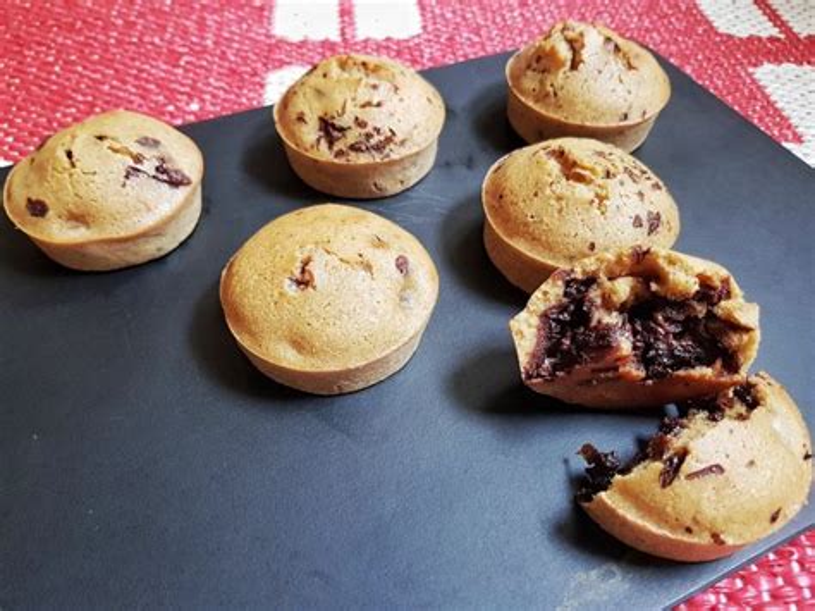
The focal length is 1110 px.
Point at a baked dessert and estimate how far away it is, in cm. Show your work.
Pixel: (637, 331)
Edges: (514, 339), (757, 322)
Apparent size = √((757 - 514)² + (339 - 322)²) = 244 px
Actual size ≈ 7.2 cm
Depth = focal length × actual size / apparent size = 1110 × 7.2 / 244 = 32.8 cm
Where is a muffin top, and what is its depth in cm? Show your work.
Pixel: (327, 290)
Edges: (222, 302), (437, 276)
Apparent size = √((437 - 222)² + (302 - 276)²) = 217 px
Actual size ≈ 6.7 cm
Depth = focal length × actual size / apparent size = 1110 × 6.7 / 217 = 34.3 cm
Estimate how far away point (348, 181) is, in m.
0.397
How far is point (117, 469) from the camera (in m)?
0.330
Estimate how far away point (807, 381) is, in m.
0.351
